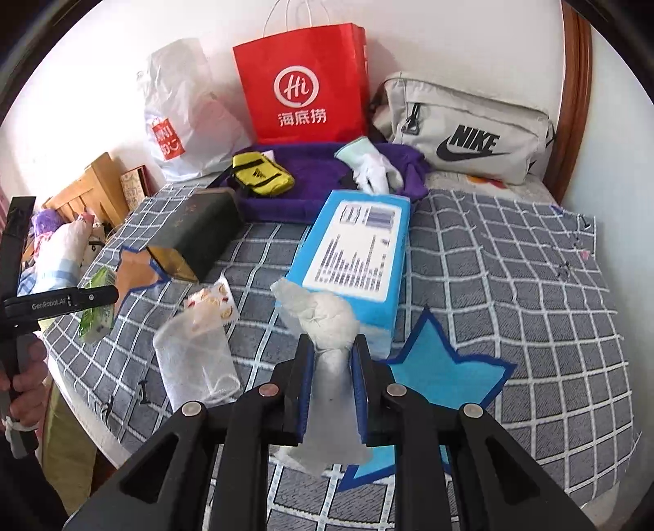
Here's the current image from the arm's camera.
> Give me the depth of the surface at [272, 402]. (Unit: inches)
2.9
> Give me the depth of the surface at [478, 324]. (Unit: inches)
7.9
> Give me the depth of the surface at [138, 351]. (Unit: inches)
8.6
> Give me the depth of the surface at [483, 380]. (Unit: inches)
6.6
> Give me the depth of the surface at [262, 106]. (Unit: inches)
15.5
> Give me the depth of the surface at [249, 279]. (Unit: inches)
10.7
